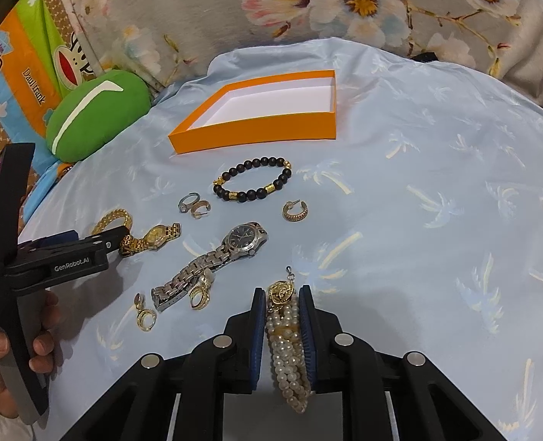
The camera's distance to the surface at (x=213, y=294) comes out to 139 mm.
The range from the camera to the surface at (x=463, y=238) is 123 mm.
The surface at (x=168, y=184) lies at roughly 245 mm from the camera.
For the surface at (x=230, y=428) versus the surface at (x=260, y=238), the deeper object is the surface at (x=260, y=238).
